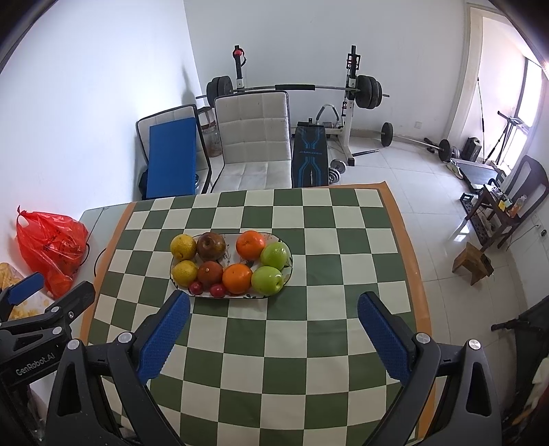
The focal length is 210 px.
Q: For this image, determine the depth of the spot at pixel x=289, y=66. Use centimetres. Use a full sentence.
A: In this image, the depth of the spot at pixel x=289, y=66 is roughly 152.6 cm.
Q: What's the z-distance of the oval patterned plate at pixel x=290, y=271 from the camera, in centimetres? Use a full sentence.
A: The range from the camera to the oval patterned plate at pixel x=290, y=271 is 41.1 cm.
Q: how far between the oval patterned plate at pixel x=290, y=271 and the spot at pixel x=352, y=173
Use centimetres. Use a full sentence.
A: The oval patterned plate at pixel x=290, y=271 and the spot at pixel x=352, y=173 are 155.8 cm apart.
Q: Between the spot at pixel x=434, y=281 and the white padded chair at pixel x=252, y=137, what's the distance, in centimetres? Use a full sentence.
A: Going straight from the spot at pixel x=434, y=281 to the white padded chair at pixel x=252, y=137 covers 142.5 cm.
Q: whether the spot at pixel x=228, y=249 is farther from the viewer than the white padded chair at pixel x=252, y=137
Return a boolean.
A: false
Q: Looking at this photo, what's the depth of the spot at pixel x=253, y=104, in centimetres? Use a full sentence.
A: From where the picture was taken, the spot at pixel x=253, y=104 is about 93.5 cm away.
